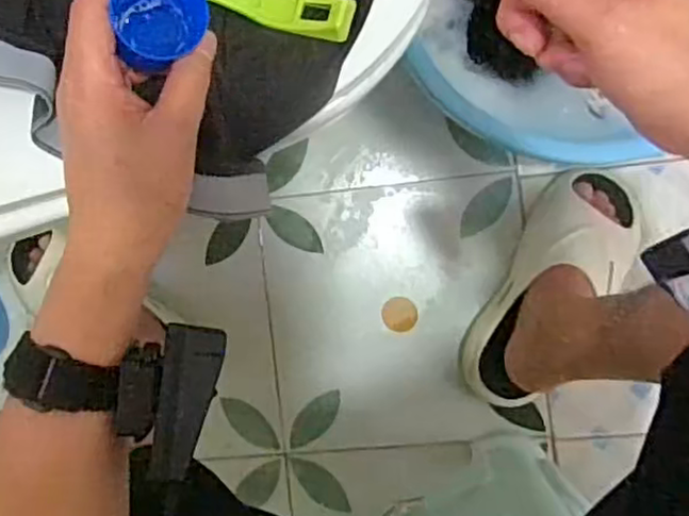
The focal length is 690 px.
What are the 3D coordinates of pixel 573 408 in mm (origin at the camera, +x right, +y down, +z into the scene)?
(241, 158, 845)

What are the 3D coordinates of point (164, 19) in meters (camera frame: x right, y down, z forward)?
(-0.088, -0.116, 0.316)

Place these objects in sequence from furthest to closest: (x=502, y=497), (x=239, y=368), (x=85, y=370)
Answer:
(x=239, y=368) > (x=502, y=497) > (x=85, y=370)

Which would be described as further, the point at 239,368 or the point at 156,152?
the point at 239,368

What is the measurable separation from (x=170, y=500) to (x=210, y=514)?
0.100 ft

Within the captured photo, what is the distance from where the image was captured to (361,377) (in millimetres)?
847

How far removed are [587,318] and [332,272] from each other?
26.8 cm

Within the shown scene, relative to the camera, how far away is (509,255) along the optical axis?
83.6 cm

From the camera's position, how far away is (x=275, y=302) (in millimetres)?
834

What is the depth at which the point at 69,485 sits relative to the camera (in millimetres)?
306

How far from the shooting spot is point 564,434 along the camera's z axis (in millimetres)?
851

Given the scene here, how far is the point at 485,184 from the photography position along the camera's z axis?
32.85 inches

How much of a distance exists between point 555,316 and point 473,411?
0.535 feet

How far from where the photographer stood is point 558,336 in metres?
0.749

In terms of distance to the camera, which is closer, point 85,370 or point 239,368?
point 85,370

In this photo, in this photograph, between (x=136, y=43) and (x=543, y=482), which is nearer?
(x=136, y=43)

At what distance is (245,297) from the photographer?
2.714ft

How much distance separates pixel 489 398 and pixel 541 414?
2.53 inches

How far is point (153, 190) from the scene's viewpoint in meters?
0.318

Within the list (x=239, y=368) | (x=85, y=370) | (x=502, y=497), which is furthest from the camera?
(x=239, y=368)

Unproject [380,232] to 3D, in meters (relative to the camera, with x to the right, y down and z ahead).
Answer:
(0.036, -0.034, 0.834)

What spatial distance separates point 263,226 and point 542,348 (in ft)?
1.058

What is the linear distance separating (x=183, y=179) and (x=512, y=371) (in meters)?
0.535
